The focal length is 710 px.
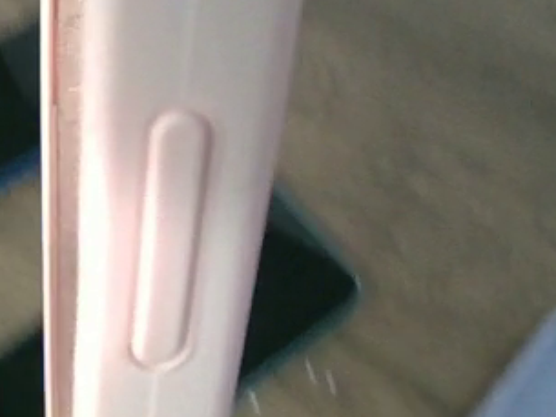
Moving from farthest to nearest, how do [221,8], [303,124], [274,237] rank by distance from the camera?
[303,124] > [274,237] > [221,8]

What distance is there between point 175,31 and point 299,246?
25.0cm

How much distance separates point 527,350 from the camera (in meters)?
0.29

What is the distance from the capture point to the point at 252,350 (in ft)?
0.88

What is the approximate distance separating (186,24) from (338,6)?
0.33 m

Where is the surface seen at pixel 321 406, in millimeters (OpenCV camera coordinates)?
(16, 75, 270)

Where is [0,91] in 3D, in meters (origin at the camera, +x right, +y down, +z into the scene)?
(-0.124, -0.053, 0.307)

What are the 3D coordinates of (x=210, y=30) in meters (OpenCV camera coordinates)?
(-0.004, -0.010, 0.040)

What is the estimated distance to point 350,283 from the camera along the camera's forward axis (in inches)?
11.15

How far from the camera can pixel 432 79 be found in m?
0.34

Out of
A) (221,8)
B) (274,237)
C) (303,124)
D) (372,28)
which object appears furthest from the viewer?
(372,28)

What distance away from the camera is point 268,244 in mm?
287

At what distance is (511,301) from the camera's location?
0.969ft

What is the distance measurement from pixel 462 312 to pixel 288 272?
0.07 metres

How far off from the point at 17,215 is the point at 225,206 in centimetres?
26.8

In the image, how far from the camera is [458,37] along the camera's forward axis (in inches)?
13.74

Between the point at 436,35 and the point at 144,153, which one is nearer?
the point at 144,153

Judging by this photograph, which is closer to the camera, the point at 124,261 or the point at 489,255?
the point at 124,261

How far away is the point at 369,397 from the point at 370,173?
9.5cm

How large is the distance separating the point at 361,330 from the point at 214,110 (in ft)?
0.82

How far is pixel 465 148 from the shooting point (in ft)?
1.06

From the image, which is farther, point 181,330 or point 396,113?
point 396,113

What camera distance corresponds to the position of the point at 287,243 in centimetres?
28.9
